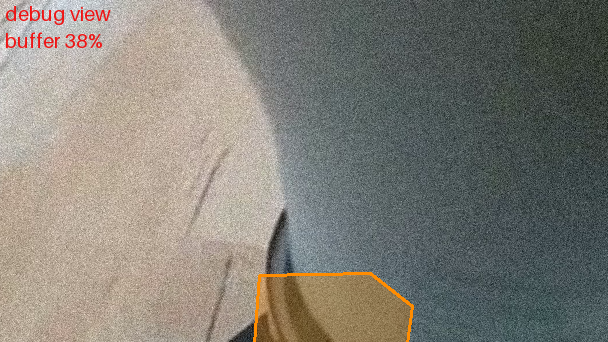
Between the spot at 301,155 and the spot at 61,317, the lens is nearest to the spot at 301,155.
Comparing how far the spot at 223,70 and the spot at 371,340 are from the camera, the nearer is the spot at 371,340.
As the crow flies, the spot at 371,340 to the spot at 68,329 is 11.7 cm.
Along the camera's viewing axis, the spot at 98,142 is 21.8 cm out.
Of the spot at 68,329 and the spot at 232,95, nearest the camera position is the spot at 68,329.
